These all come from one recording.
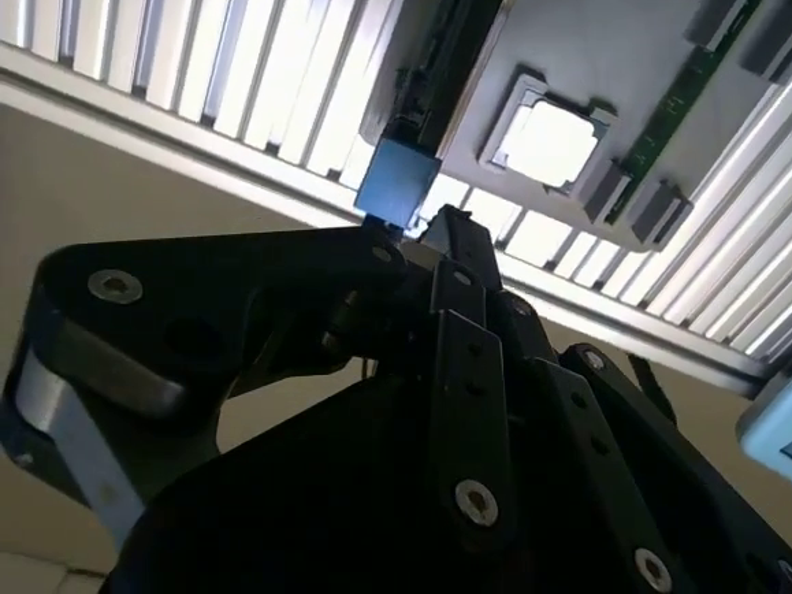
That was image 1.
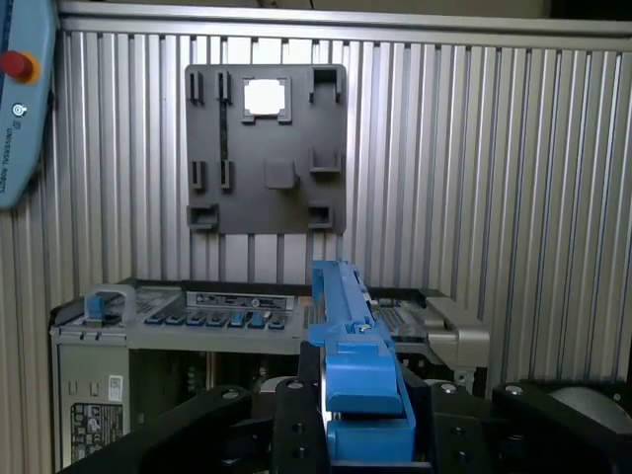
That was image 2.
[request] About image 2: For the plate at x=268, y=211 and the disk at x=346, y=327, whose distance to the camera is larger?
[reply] The plate.
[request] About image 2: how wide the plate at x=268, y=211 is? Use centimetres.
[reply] 20.6 centimeters.
